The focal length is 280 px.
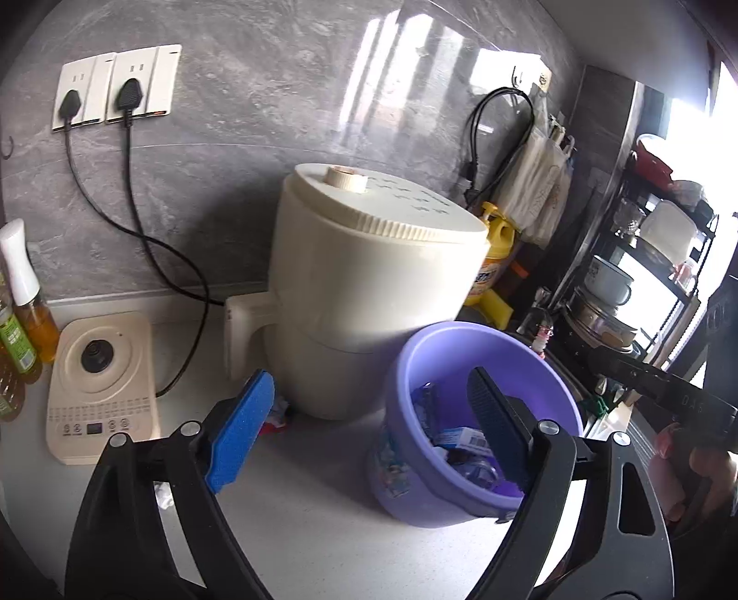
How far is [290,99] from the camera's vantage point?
282mm

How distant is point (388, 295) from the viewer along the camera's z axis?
220 millimetres

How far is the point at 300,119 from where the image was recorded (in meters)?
0.306

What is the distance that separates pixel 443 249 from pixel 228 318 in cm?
21.1

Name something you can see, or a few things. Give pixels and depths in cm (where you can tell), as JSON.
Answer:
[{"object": "small white scrap", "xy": [163, 496]}, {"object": "cream appliance", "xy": [369, 277], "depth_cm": 20.8}]

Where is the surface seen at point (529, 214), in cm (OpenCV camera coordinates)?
(34.9, -17.7, 52.5)

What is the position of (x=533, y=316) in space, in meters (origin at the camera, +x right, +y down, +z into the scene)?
(0.388, 0.048, 0.584)

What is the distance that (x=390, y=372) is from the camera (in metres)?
0.213

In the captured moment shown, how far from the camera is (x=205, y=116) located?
244 mm

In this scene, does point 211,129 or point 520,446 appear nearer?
point 520,446

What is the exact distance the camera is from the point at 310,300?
236mm

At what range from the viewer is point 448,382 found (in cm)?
30.8

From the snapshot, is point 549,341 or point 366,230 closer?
point 366,230

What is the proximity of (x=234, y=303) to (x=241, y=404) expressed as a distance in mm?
200

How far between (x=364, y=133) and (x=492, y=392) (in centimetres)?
38.3

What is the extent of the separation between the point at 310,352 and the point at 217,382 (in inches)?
6.40

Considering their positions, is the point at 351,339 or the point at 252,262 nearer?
the point at 351,339

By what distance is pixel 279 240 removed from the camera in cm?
27.1
